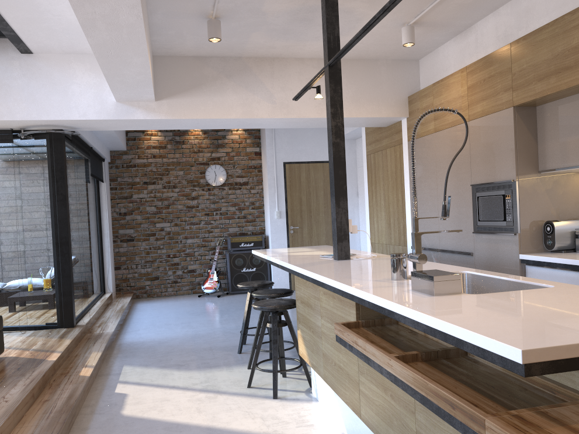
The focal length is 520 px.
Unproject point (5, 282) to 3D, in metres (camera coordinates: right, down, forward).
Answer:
(-2.98, 0.69, 5.42)

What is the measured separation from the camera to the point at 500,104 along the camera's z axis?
13.4 feet

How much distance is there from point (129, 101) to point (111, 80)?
757 mm

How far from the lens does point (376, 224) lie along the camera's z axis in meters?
6.68

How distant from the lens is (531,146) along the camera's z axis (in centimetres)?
397

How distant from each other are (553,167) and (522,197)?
0.97ft

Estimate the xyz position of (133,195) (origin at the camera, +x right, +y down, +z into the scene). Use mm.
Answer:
(-2544, -342, 8455)

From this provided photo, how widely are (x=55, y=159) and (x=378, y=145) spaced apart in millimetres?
3710

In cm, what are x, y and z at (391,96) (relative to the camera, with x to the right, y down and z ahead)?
(109, -129, 560)

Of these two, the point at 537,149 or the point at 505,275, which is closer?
the point at 505,275

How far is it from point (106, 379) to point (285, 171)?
504 centimetres

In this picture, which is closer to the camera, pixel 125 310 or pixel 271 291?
pixel 271 291

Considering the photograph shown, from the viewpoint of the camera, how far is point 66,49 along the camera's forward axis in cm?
477

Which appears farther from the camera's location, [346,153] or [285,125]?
[346,153]

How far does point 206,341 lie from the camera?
5302 millimetres

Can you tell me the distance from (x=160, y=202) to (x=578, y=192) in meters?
6.27

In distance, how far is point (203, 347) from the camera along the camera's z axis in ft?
16.5

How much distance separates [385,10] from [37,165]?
4.11 meters

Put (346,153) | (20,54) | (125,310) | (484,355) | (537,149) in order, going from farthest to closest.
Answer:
(346,153), (125,310), (20,54), (537,149), (484,355)

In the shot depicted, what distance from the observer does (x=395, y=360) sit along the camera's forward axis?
5.69ft

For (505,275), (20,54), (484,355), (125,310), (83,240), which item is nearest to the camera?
(484,355)

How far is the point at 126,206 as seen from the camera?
8.43m

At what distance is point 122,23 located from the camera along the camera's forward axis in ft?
9.97
